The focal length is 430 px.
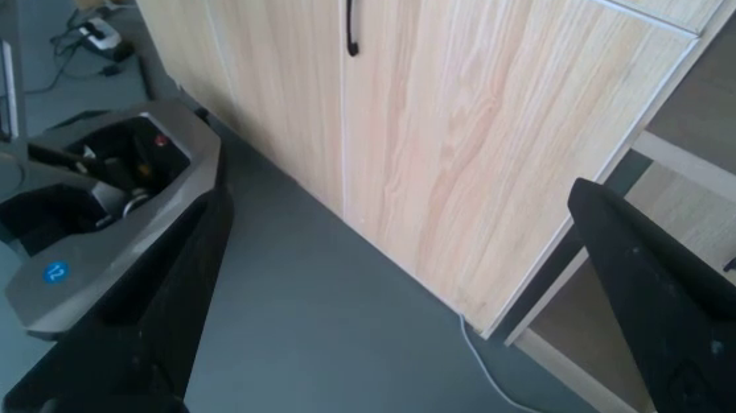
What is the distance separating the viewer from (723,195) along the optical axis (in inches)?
18.05

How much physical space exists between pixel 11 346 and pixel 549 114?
1156 millimetres

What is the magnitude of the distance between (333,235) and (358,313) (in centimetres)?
22.0

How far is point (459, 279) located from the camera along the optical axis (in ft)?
2.898

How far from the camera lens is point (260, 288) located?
104.9 cm

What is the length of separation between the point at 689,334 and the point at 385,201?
0.807m

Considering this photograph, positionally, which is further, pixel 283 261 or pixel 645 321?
pixel 283 261

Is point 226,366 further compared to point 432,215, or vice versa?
point 226,366

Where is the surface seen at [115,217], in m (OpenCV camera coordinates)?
(-0.550, 0.024, 0.955)

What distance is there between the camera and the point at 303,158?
3.343 feet

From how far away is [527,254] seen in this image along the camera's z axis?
0.704 meters

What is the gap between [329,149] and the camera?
3.005 feet

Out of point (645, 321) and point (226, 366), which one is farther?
point (226, 366)

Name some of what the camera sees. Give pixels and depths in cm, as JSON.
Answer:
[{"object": "grey floor", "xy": [332, 339], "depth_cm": 98.1}, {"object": "cabinet doors", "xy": [467, 115], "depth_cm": 60.9}]

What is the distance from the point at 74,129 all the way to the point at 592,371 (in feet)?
4.116

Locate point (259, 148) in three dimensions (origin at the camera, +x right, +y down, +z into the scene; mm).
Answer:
(-277, -150, 1145)

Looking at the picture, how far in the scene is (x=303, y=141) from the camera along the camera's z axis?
3.178ft

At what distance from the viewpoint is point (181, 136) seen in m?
1.015
